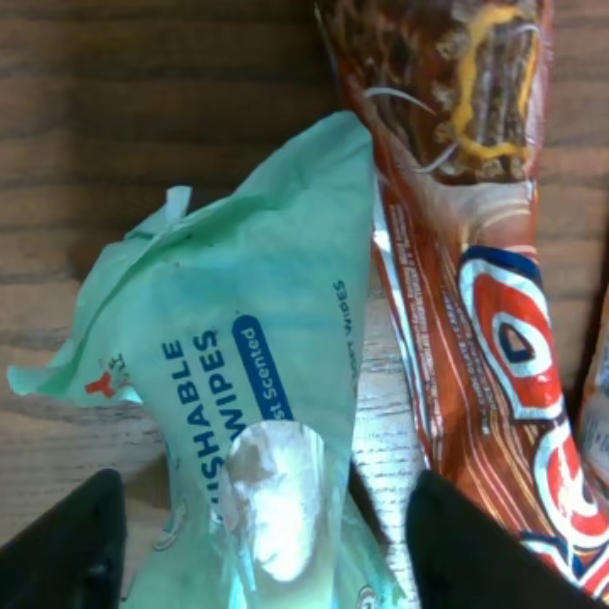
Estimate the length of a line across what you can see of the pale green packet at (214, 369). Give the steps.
Real size ≈ 6.4 cm
Endpoints: (11, 382), (358, 360)
Size in pixels = √((358 − 11)² + (382 − 360)²) = 348 px
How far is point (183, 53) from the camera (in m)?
0.112
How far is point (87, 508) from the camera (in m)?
0.081
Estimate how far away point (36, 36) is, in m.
0.110
